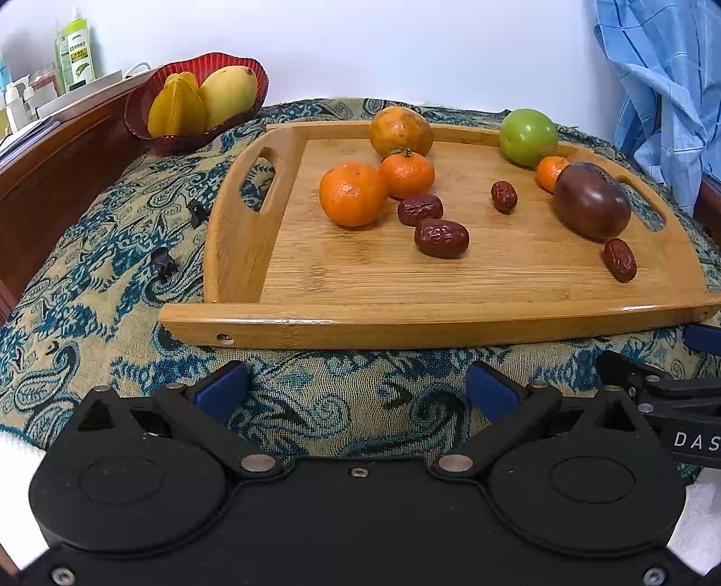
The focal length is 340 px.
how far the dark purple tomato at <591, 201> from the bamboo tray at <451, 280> 4.9 inches
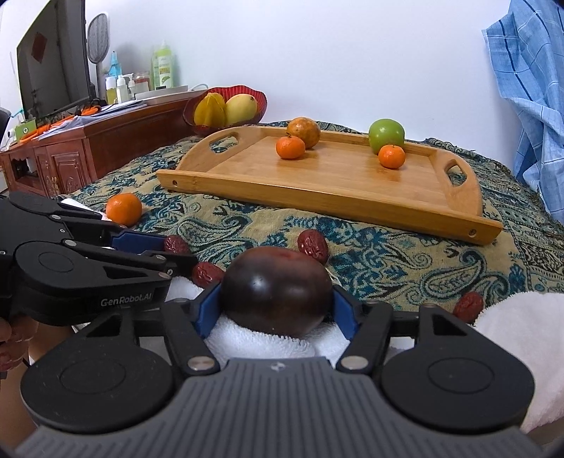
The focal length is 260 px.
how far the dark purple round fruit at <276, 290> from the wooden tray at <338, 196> 5.3 inches
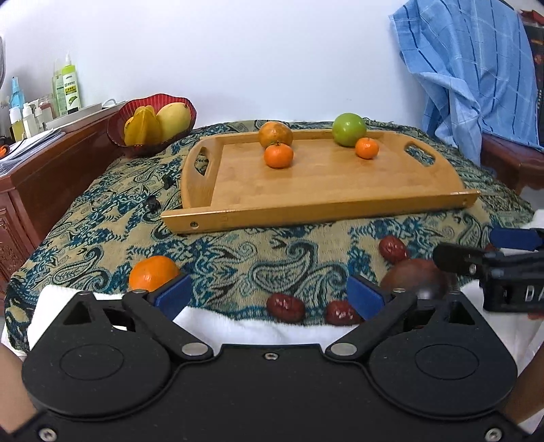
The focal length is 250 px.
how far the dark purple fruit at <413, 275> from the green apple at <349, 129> 11.9 inches
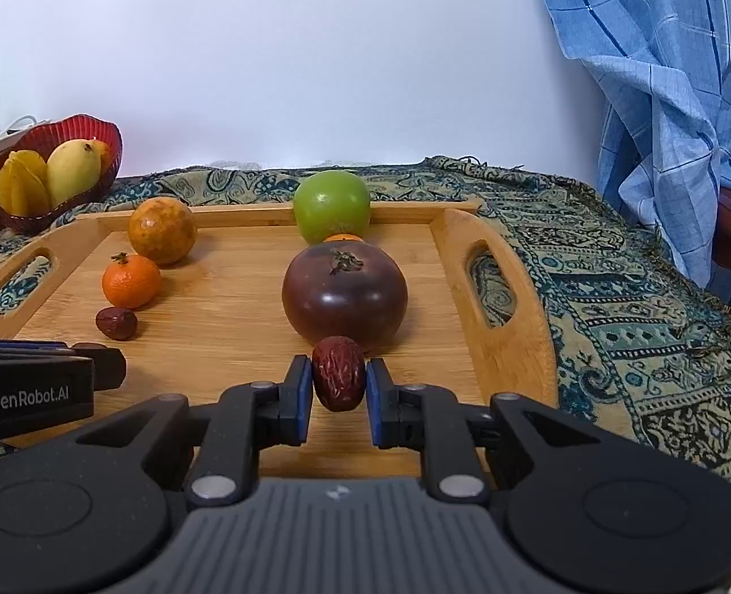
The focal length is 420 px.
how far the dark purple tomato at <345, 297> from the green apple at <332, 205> 4.2 inches
